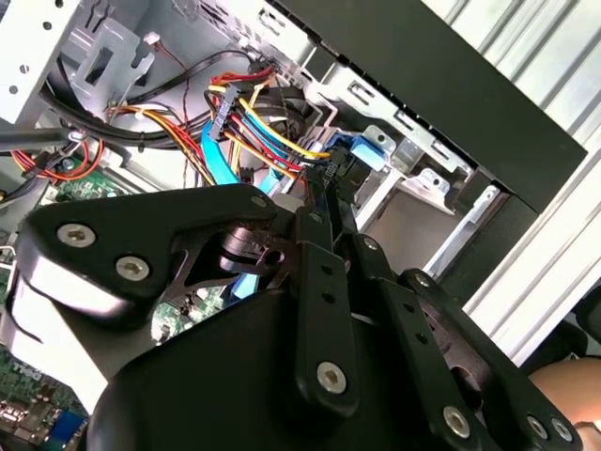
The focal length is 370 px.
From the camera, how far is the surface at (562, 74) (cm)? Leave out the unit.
33.8
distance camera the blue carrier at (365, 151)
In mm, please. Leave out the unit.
176
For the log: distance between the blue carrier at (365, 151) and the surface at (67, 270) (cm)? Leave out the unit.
14.0
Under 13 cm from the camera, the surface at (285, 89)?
no
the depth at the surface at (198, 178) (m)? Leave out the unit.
0.309
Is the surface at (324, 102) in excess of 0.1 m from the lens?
yes
